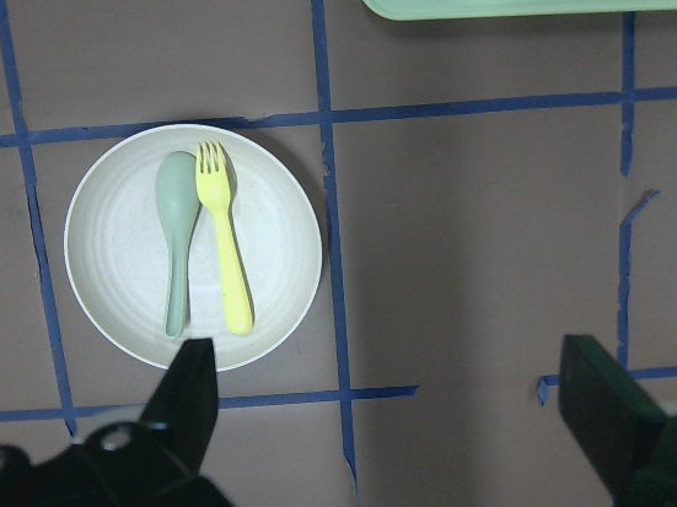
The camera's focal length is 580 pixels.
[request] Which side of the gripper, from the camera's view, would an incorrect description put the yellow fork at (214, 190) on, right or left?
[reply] right
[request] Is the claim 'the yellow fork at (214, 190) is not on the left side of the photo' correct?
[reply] no
